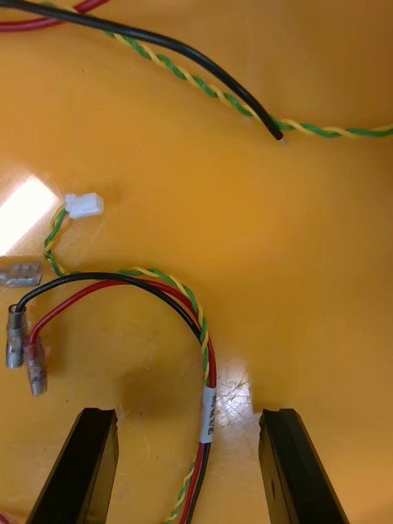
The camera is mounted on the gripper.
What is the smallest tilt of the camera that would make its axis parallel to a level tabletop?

Roughly 69 degrees.

